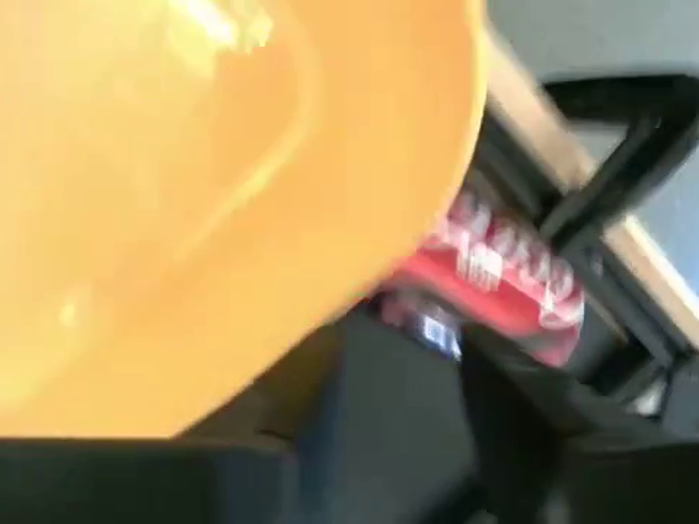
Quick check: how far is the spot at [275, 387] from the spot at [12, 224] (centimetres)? 18.0 cm
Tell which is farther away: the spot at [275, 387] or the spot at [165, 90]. the spot at [165, 90]
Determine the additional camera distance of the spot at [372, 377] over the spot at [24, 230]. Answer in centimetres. 6.2 cm
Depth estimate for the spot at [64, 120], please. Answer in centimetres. 18.3 cm
